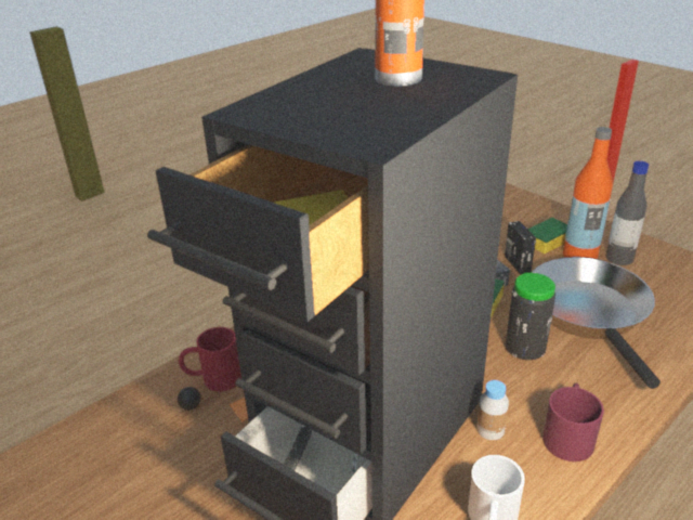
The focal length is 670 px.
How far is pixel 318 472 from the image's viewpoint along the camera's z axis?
3.316ft

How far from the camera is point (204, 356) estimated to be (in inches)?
45.37

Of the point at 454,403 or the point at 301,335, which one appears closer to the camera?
the point at 301,335

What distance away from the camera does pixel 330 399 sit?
2.777 ft

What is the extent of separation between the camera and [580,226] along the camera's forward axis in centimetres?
144.9

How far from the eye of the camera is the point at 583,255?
1482mm

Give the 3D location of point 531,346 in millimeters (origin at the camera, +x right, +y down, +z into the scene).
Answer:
(332, 155, 1209)

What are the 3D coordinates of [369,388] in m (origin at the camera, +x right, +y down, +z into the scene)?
(0.029, 0.159, 0.834)

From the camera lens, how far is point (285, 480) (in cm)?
87.7

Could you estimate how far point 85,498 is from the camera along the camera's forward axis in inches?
39.70

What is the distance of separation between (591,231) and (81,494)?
110.4 centimetres

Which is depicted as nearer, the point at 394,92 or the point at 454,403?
the point at 394,92

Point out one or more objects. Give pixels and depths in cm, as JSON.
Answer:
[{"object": "jar", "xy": [530, 315], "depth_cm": 117.4}, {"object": "mug", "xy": [216, 363], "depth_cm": 115.4}, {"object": "bottle", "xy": [628, 218], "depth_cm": 142.3}]

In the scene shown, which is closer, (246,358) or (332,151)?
(332,151)

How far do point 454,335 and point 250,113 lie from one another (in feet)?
1.369

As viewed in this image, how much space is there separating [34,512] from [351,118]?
74.7 cm

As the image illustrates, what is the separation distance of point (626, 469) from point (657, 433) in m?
0.104

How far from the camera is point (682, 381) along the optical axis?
1.178m
